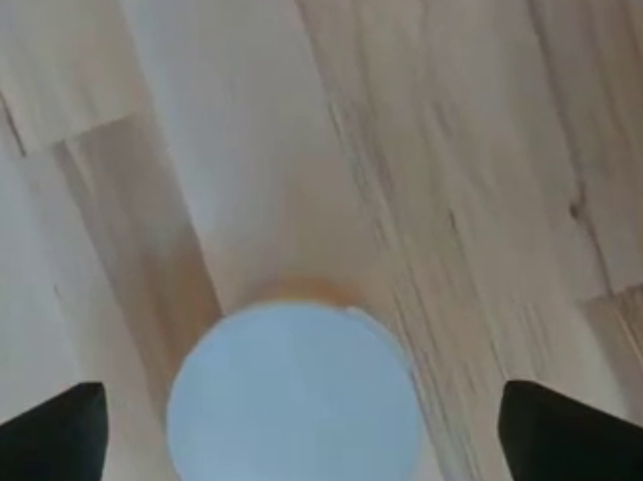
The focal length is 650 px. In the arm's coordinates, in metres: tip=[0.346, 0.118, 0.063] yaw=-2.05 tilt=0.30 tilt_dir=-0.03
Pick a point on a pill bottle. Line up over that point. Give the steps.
Pill bottle: pixel (297, 423)
Spot straight below the gripper: (311, 408)
Gap right in the image ≈ -0.002 m
Gap up in the image ≈ -0.002 m
Image right, in the arm's axes = (cos(yaw), sin(yaw)) = (cos(-2.05), sin(-2.05)) = (-0.461, -0.887)
Image up, in the arm's axes = (-sin(yaw), cos(yaw)) = (0.887, -0.461)
Move = gap right · image right + gap up · image up = -0.002 · (-0.461, -0.887) + (-0.002) · (0.887, -0.461) = (-0.001, 0.003) m
New position = tip + move = (0.346, 0.118) + (-0.001, 0.003) = (0.345, 0.121) m
Length of the move = √((-0.001)² + 0.003²) = 0.003 m
Lined up to begin with (within 0.02 m)? 0.003 < 0.02, so yes
